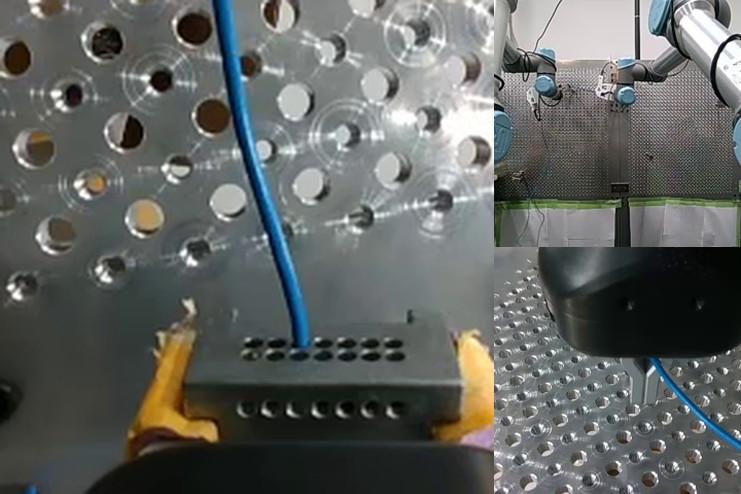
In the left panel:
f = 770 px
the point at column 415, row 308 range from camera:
19.0cm.
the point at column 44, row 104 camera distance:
17.7cm.
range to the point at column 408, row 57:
17.9cm.
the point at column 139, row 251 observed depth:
18.3cm.
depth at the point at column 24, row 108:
17.7cm.
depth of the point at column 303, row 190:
18.3cm.
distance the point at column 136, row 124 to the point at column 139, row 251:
3.0cm.
